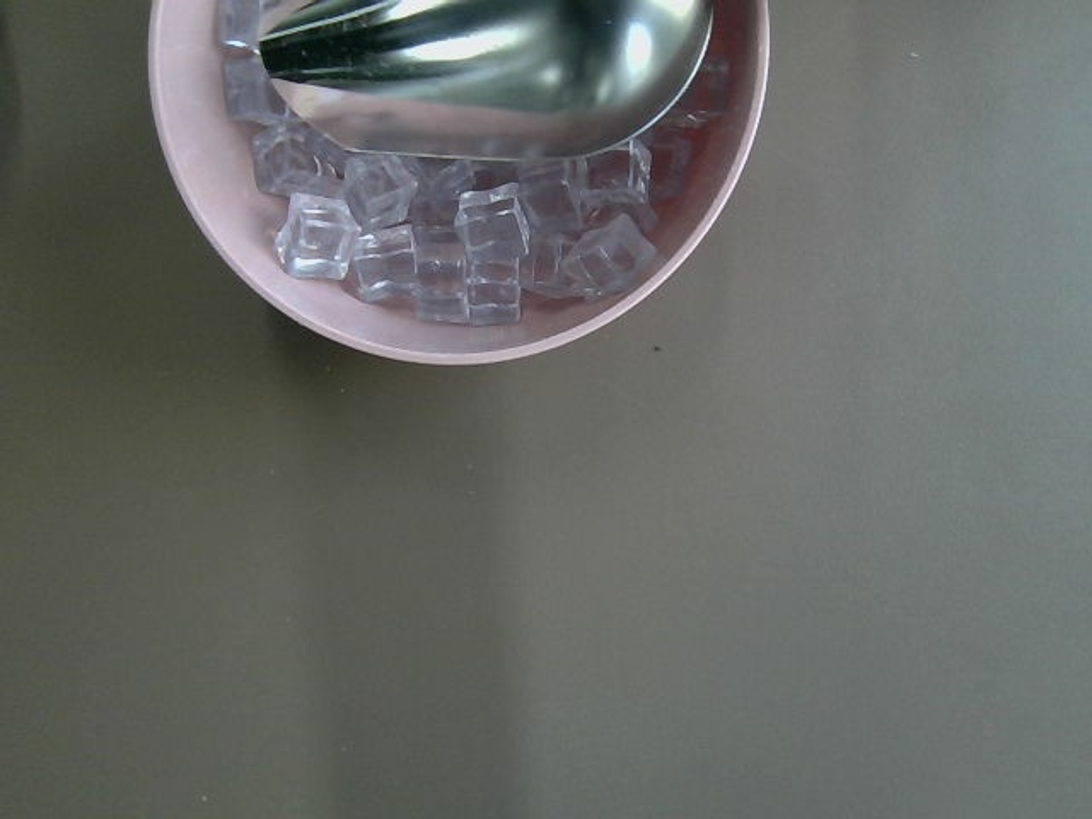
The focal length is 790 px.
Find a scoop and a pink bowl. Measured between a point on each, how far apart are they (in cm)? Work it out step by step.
Scoop: pixel (434, 77), depth: about 25.3 cm
Pink bowl: pixel (207, 149), depth: about 27.4 cm
Gap in the image plane: about 8.4 cm
Depth gap = 27.4 - 25.3 = 2.1 cm
Distance = sqrt(gap in the image plane^2 + depth gap^2) = sqrt(8.4^2 + 2.1^2) = 8.7 cm
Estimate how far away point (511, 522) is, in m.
0.352
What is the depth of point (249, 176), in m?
0.293
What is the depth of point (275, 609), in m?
0.361
